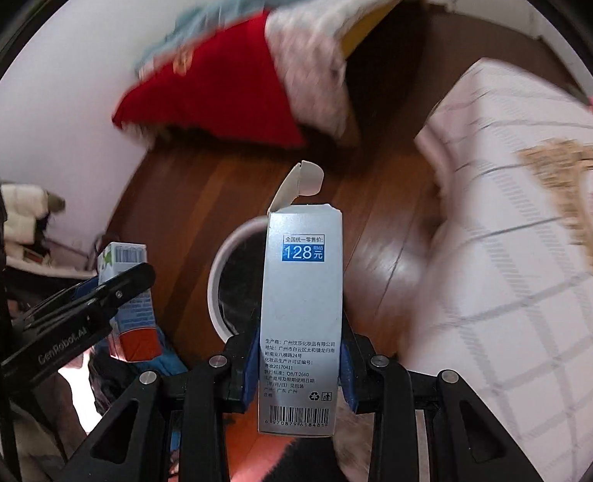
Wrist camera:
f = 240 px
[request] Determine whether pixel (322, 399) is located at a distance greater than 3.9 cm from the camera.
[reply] Yes
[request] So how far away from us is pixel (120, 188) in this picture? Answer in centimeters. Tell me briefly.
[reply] In camera coordinates, pixel (120, 188) has a depth of 129.4 cm.
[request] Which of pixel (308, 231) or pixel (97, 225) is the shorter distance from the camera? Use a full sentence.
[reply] Of pixel (308, 231) and pixel (97, 225), the one in front from the camera's view is pixel (308, 231).
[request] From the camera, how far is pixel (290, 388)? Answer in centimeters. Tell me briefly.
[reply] The picture puts pixel (290, 388) at a depth of 8.8 cm.
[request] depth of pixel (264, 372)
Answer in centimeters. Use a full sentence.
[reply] The distance between the camera and pixel (264, 372) comes out to 9.1 cm.
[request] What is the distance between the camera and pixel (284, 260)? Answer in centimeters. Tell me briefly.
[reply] The camera sees pixel (284, 260) at a depth of 10.7 cm.
